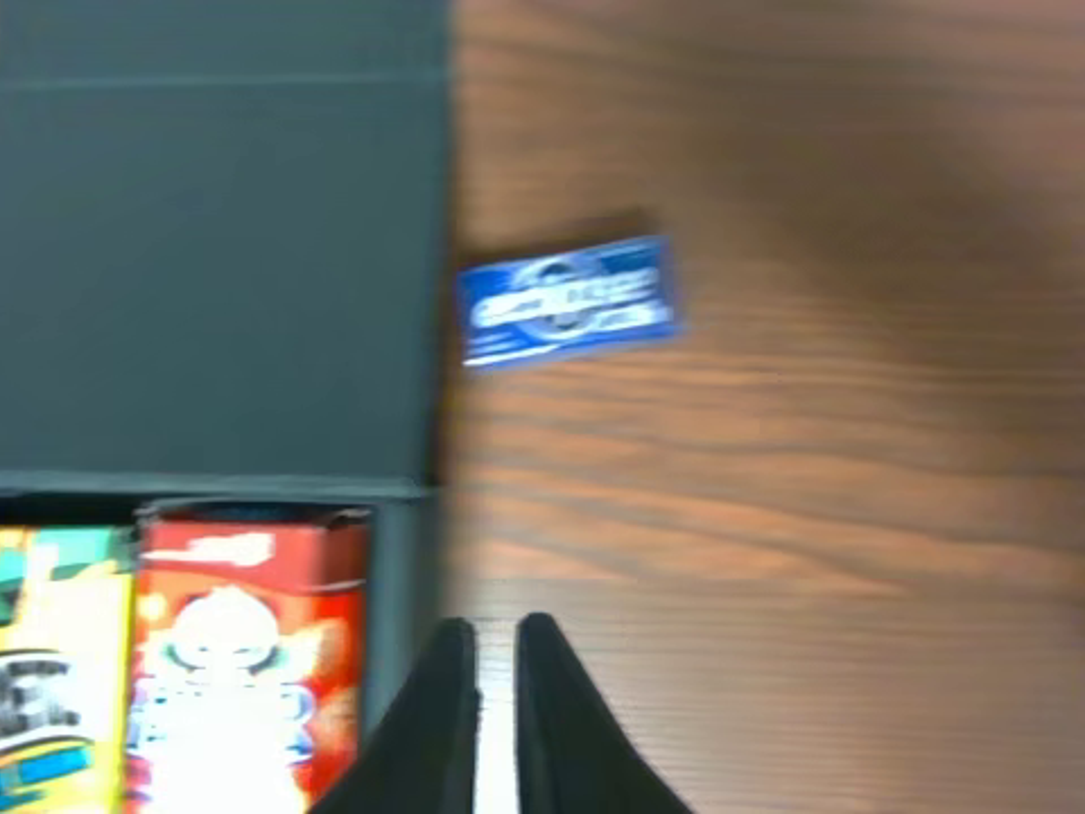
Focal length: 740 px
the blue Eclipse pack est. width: 4 centimetres
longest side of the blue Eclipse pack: 8 centimetres
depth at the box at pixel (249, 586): 24 centimetres
